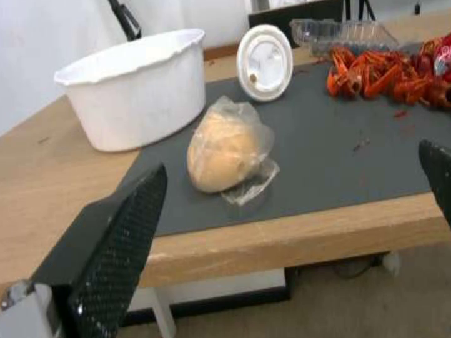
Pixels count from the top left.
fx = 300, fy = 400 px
**Question:** Do you know how wide the bagged bun at column 228, row 153 is?
A: 0.136 metres B: 0.091 metres
**Answer:** B

**Question:** How about the white-lidded blue cup at column 265, row 63, does it exceed 0.2 metres across?
A: No B: Yes
**Answer:** A

**Question:** Is the white-lidded blue cup at column 265, row 63 or the big white tub at column 134, row 85 the nearer one?
A: the big white tub B: the white-lidded blue cup
**Answer:** A

**Question:** Give me the range from the camera to the bagged bun at column 228, row 153.
A: 0.201 metres B: 0.300 metres C: 0.134 metres
**Answer:** B

